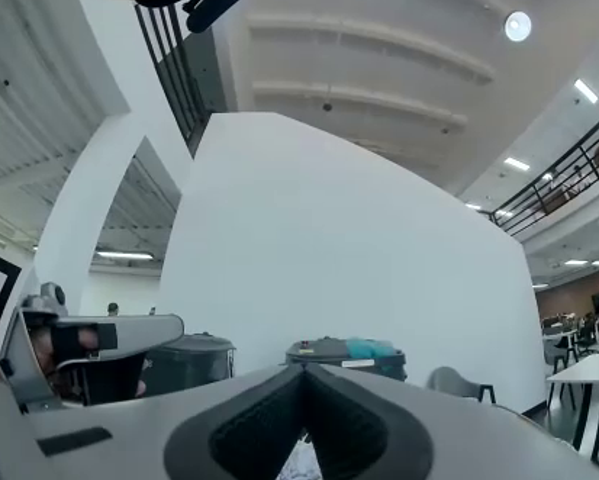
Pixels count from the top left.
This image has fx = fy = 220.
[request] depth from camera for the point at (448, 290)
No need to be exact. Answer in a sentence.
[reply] The range from the camera to the point at (448, 290) is 1.7m.
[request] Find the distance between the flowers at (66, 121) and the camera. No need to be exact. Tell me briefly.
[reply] This photo doesn't show any flowers.
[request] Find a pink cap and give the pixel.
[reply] The camera can't see the pink cap from here.
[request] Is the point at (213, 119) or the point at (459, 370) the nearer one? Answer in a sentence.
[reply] Of the point at (213, 119) and the point at (459, 370), the camera is closer to the point at (459, 370).
